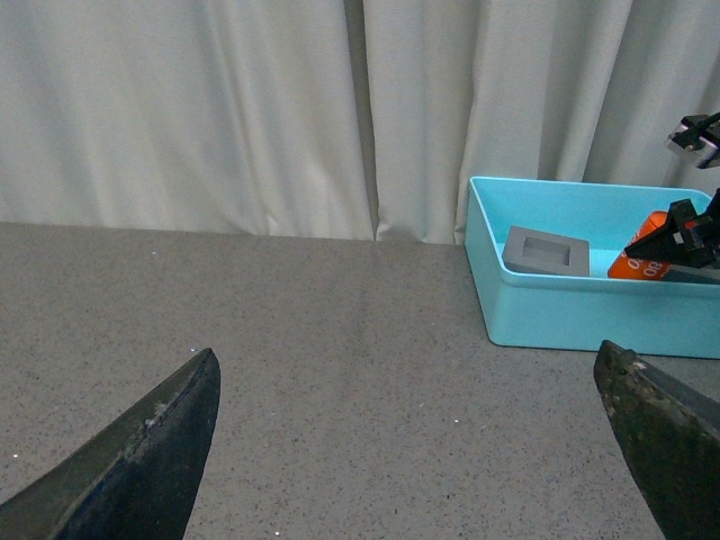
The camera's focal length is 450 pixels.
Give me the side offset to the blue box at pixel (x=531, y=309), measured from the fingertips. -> right: 164 mm
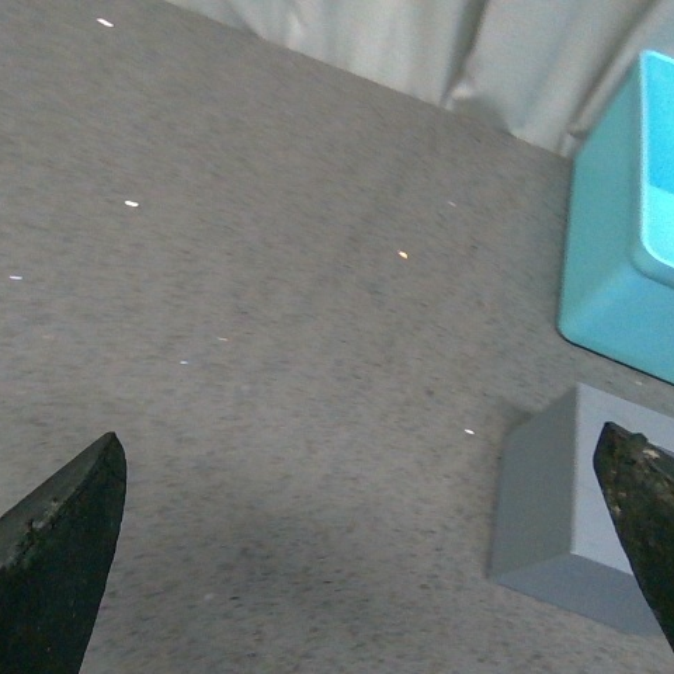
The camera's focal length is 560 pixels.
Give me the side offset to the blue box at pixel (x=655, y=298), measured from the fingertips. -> right: 207 mm
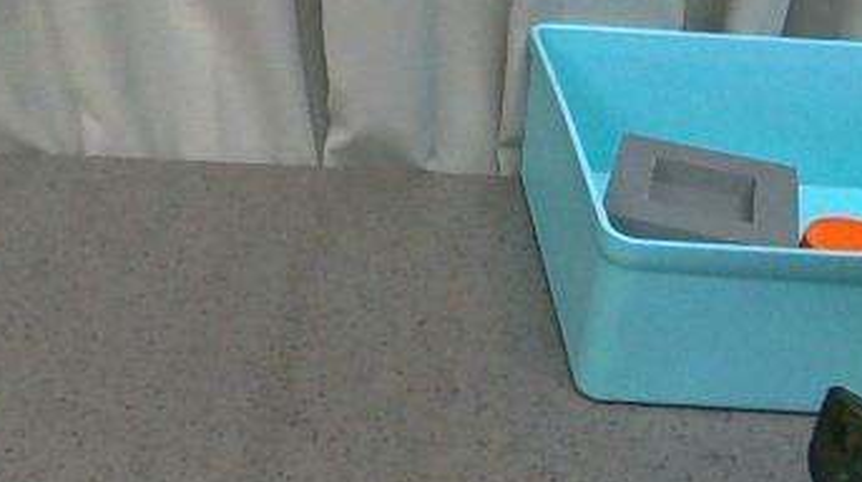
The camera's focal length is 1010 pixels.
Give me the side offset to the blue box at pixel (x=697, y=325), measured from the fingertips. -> right: 177 mm
